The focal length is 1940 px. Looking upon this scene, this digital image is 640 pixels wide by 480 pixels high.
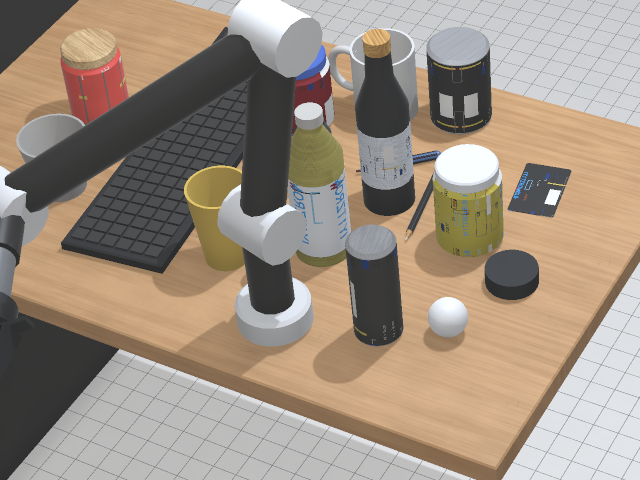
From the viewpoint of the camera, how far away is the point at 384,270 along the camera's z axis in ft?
6.55

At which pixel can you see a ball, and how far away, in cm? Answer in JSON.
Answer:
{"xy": [447, 317], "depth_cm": 204.3}

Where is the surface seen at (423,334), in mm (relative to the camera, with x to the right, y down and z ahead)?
(111, 101, 2078)

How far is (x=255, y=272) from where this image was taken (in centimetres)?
203.4

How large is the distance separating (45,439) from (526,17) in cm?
127.3

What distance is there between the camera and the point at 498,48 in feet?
11.65

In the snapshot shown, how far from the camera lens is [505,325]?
2078mm

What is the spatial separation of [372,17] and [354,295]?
1.70 meters

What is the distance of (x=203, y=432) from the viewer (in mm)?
2910

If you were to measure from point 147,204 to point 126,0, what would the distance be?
1.454 ft

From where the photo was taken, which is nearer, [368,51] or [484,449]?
[484,449]

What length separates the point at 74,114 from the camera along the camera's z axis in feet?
7.81

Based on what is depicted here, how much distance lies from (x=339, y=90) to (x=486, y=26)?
1.25 meters

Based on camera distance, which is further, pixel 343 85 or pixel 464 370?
pixel 343 85

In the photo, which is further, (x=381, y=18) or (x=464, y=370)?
(x=381, y=18)

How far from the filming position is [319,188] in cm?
209.3

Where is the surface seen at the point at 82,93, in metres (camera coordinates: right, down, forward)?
(-0.286, -0.177, 2.344)

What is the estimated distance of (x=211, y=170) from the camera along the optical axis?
215.5 cm
